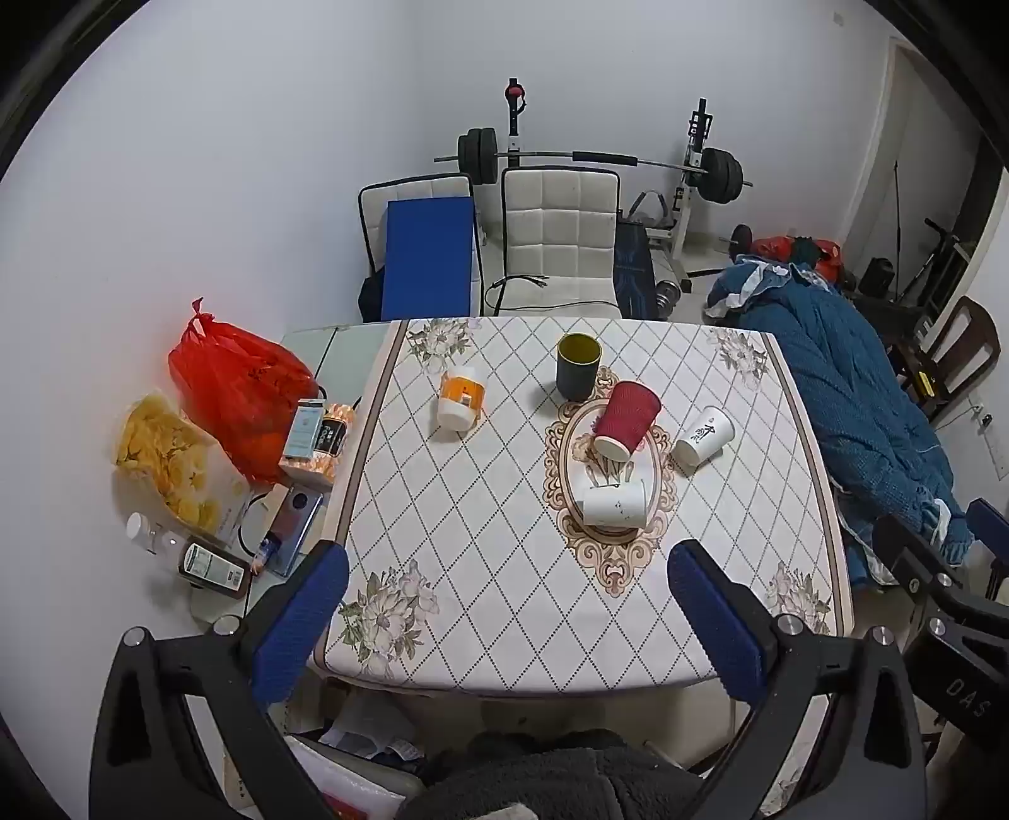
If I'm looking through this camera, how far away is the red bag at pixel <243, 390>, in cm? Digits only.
54.3

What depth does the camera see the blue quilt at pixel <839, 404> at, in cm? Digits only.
103.9

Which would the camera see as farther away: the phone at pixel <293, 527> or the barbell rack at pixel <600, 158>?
barbell rack

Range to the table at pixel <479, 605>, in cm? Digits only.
49.8

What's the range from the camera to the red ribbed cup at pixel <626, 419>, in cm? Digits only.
57.6

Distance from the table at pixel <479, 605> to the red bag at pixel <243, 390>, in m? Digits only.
0.515

